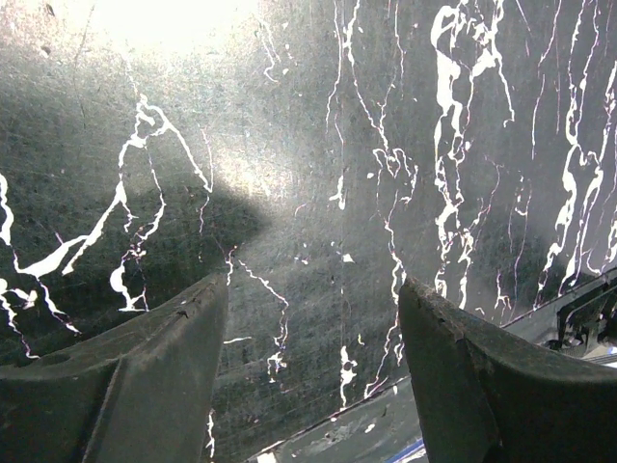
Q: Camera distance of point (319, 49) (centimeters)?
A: 17.2
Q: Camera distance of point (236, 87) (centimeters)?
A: 15.8
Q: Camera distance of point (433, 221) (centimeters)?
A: 24.0
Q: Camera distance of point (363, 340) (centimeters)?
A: 23.6
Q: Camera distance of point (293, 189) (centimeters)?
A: 18.4
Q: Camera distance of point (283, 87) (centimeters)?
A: 16.8
